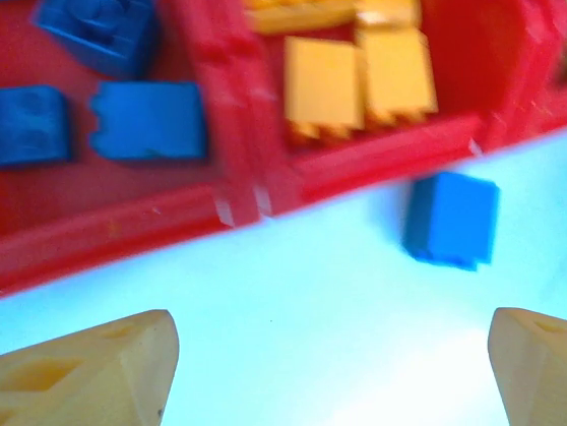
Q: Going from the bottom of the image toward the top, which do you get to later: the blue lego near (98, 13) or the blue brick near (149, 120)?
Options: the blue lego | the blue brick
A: the blue lego
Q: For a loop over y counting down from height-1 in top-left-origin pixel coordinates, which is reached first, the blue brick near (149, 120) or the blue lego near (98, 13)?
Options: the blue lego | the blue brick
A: the blue brick
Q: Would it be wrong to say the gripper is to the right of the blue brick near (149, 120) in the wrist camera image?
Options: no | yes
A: no
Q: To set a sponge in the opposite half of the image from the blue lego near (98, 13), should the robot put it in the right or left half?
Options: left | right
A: right
